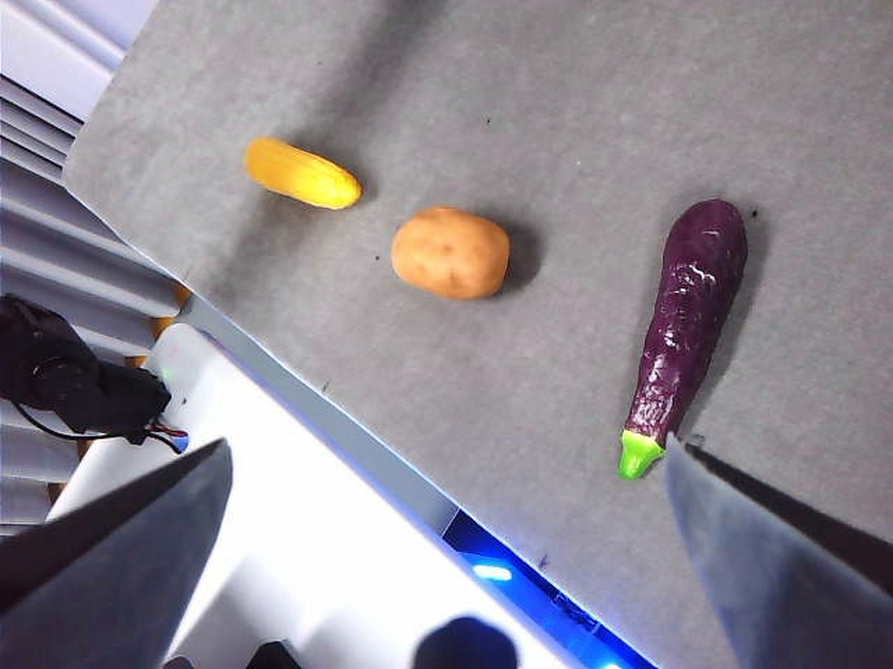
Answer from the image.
> Distance between end-effector fingertips and the eggplant at <687, 328>? (in meters)
0.252
> In the gripper's frame of reference, is the yellow toy at <302, 173> up or down from the jaws' axis, and how much? (in meters) Count down as positive.
-0.006
> How far does the yellow toy at <302, 173> sit to either side of the jaws? (in meters) Use signs: + is right.
-0.129
> i need the depth for the yellow toy at <302, 173>
(in meters)
0.528
